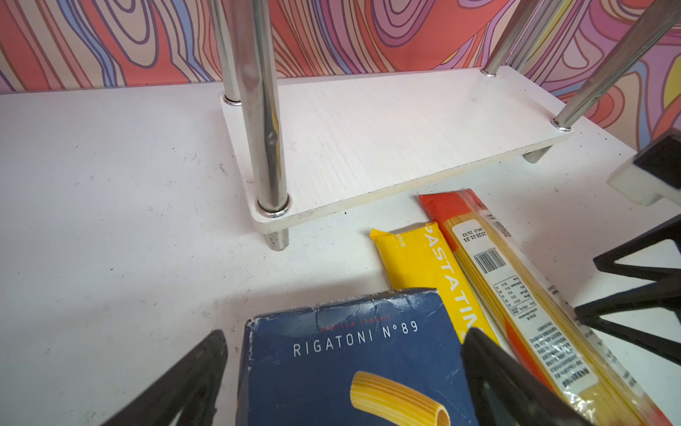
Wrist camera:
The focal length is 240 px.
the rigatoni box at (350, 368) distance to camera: 14.8 cm
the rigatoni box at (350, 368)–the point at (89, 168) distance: 35.9 cm
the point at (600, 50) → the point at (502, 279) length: 70.4 cm
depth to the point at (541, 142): 34.2 cm
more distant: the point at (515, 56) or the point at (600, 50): The point at (515, 56)
